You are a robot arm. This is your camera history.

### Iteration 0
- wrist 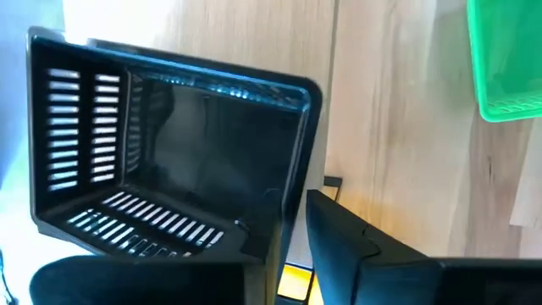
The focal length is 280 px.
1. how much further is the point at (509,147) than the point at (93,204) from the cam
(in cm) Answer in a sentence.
The point at (509,147) is farther by 7.6 centimeters.

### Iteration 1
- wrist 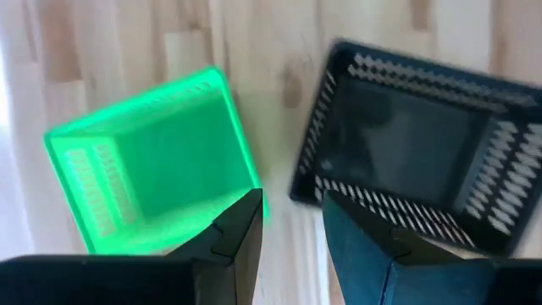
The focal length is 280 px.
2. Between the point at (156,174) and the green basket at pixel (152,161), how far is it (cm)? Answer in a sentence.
I get 1.3 centimeters.

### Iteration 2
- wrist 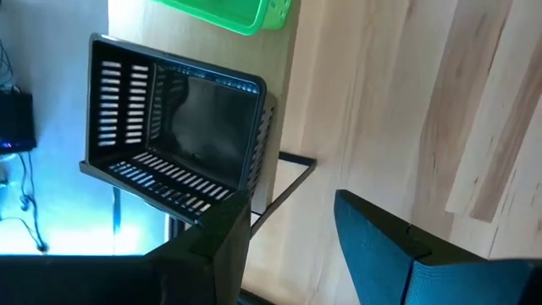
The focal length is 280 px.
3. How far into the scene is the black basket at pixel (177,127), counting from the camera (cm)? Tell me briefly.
25.9 centimeters or so.
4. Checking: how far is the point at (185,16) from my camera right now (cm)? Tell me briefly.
Somewhere near 23.1 centimeters.
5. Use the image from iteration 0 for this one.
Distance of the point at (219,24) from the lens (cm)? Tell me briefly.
Maybe 16.1 centimeters.

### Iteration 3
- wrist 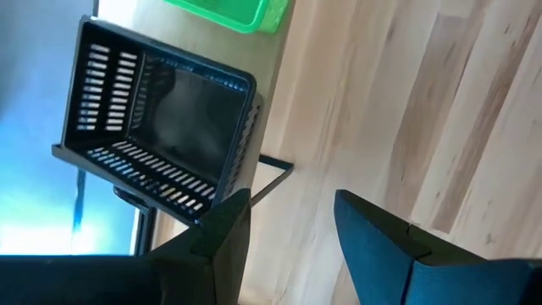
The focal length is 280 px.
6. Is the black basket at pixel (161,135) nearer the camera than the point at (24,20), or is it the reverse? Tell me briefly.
The black basket at pixel (161,135), I think.
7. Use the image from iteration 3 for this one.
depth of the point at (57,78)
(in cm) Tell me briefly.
149.6 centimeters.
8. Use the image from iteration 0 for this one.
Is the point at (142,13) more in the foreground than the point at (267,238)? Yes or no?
no
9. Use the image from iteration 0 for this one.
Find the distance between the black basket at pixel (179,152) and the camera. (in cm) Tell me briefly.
Somewhere near 17.7 centimeters.
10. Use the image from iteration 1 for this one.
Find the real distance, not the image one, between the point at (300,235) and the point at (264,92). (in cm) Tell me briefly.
approx 13.3 centimeters
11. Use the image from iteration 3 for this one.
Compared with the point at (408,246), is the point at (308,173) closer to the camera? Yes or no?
no
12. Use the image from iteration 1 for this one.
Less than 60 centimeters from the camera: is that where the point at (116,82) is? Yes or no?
yes
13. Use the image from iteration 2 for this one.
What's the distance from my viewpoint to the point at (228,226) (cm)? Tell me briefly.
7.3 centimeters from the camera.
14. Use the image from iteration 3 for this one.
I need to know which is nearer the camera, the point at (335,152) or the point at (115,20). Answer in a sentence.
The point at (115,20) is the nearer one.
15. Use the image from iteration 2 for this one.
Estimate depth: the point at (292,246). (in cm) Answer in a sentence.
Its depth is about 39.7 centimeters.
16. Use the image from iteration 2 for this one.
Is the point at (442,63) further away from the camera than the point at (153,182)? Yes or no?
yes
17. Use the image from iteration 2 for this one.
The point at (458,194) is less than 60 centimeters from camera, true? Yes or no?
yes
